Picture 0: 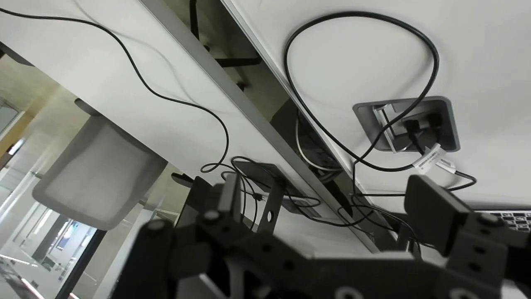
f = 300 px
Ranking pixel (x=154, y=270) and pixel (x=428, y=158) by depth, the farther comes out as pixel (x=428, y=158).
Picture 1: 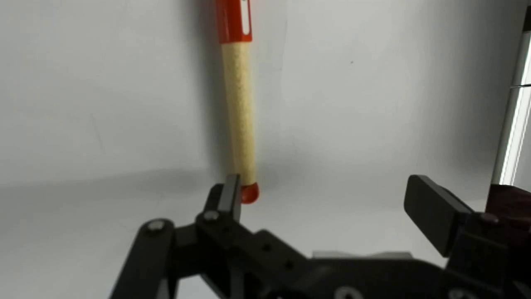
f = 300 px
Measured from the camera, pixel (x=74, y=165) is fifteen centimetres away.
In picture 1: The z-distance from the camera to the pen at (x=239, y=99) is fifteen centimetres.
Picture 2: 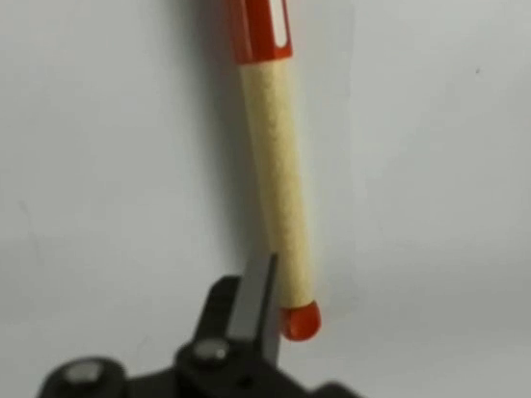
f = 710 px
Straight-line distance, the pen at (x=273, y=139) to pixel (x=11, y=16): seven centimetres.
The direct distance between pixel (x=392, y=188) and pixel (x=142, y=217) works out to eight centimetres.
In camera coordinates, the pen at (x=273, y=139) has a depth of twenty centimetres.
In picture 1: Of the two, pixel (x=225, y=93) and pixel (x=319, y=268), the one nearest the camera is pixel (x=319, y=268).
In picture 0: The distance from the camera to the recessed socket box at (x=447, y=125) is fifty centimetres.
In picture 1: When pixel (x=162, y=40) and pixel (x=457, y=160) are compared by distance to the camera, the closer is pixel (x=162, y=40).
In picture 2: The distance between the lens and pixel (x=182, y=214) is twenty-one centimetres.
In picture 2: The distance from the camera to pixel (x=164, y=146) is twenty centimetres.
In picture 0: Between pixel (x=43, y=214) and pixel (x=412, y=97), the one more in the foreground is pixel (x=412, y=97).
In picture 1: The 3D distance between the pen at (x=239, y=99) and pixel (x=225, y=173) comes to four centimetres.
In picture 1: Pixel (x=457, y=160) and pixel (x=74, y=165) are twenty-four centimetres apart.
